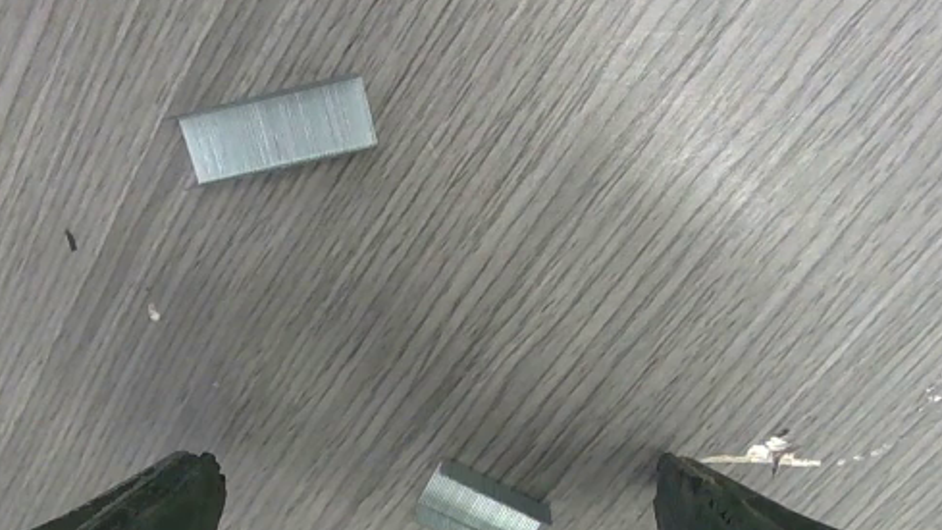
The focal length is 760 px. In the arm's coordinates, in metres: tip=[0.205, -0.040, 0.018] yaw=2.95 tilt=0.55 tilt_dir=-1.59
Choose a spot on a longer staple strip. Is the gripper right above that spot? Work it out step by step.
Longer staple strip: at (318, 122)
Where the gripper would land: (436, 459)
Gap right in the image ~ -0.021 m
Gap up in the image ~ 0.065 m
Image right, in the arm's axes = (cos(yaw), sin(yaw)) = (cos(2.95), sin(2.95)) = (-0.982, 0.190)
Image up, in the arm's axes = (-sin(yaw), cos(yaw)) = (-0.190, -0.982)
Move = gap right * image right + gap up * image up = -0.021 * (-0.982, 0.190) + 0.065 * (-0.190, -0.982) = (0.008, -0.068) m
Goal = tip + move = (0.205, -0.040) + (0.008, -0.068) = (0.213, -0.108) m
Length of the move = sqrt(0.008**2 + (-0.068)**2) = 0.068 m
Lined up (within 0.02 m)? 0.068 >= 0.02, so no
